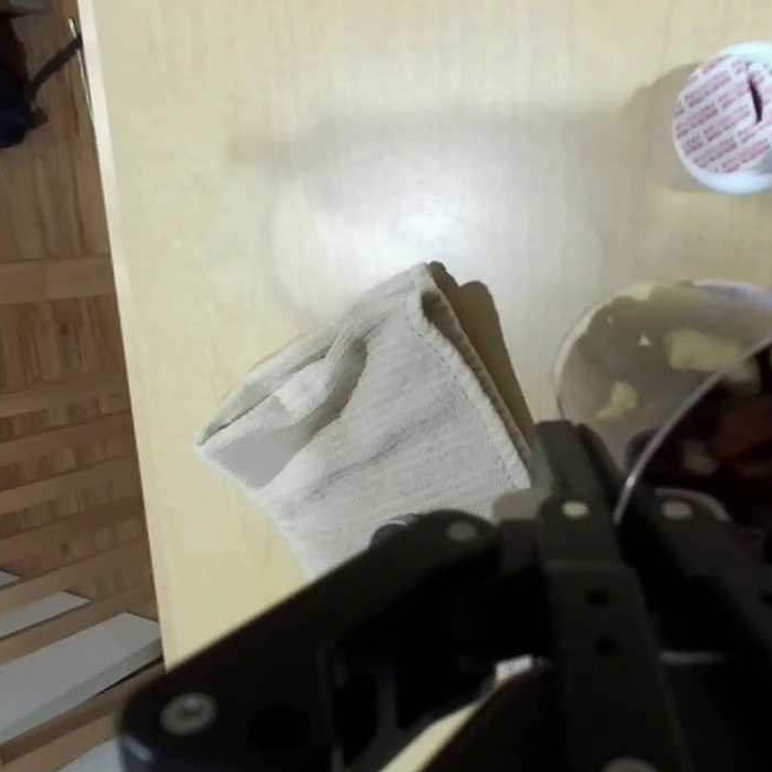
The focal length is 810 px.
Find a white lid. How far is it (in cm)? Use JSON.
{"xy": [755, 114], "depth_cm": 26.1}
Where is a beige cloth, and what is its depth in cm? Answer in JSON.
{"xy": [361, 434], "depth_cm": 46.2}
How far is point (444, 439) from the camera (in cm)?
43.2
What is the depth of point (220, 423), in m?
0.472
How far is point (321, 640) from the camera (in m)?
0.097
